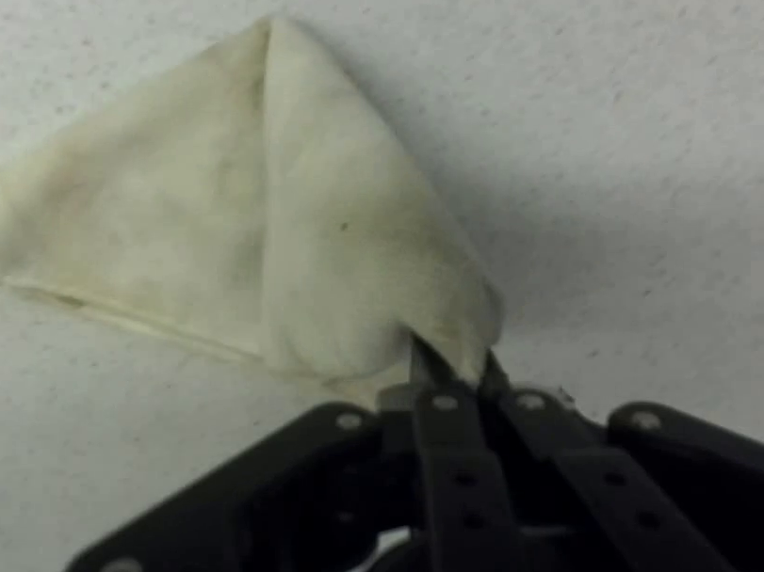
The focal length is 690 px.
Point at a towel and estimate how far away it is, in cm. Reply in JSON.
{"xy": [154, 198], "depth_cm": 28.9}
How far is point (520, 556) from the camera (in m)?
0.082
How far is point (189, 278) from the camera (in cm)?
30.4
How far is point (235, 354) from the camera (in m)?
0.323
